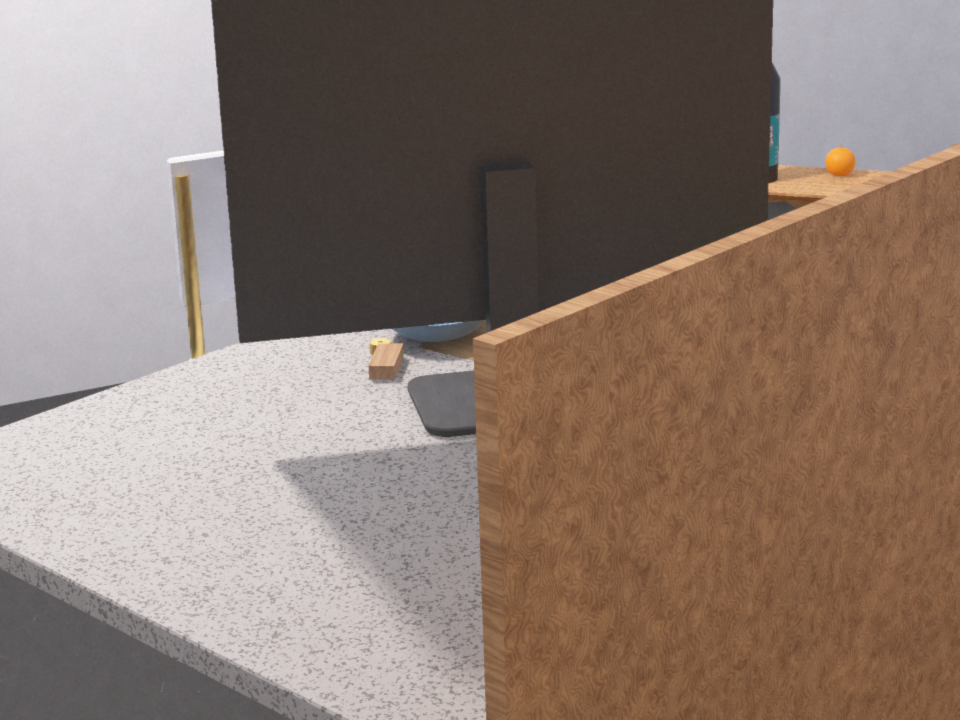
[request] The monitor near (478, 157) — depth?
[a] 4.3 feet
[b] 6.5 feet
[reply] b
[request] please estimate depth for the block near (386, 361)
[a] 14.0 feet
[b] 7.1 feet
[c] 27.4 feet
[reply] b
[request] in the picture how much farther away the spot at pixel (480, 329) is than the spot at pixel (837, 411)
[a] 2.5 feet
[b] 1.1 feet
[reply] a
